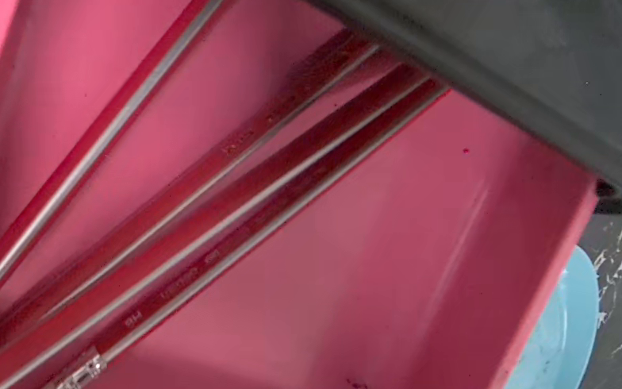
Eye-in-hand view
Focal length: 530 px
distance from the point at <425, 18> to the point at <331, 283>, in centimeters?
roughly 9.6 centimeters
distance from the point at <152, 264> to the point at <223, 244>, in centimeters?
roughly 2.3 centimeters
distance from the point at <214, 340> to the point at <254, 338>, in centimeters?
roughly 1.4 centimeters
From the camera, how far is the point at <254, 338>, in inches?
That's 6.8 inches.
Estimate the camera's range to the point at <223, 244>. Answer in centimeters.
Depth: 15.1 centimeters.
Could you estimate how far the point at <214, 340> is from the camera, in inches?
Estimated at 6.5 inches.
